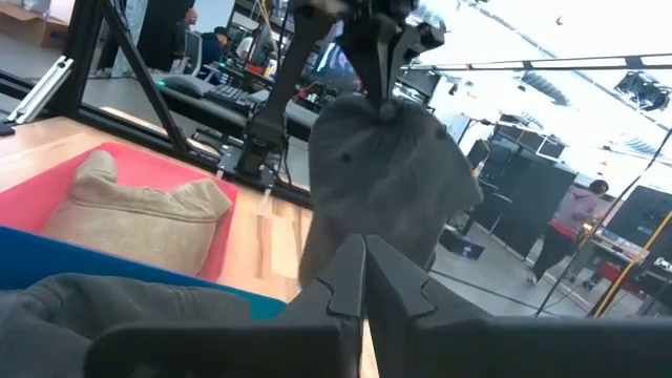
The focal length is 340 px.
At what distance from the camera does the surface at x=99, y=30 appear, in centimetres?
61.6cm
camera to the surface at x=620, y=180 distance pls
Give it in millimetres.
4009mm
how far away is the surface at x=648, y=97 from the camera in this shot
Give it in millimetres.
3927mm
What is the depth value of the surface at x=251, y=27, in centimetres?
426.8cm
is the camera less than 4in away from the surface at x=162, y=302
no
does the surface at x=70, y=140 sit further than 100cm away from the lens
no
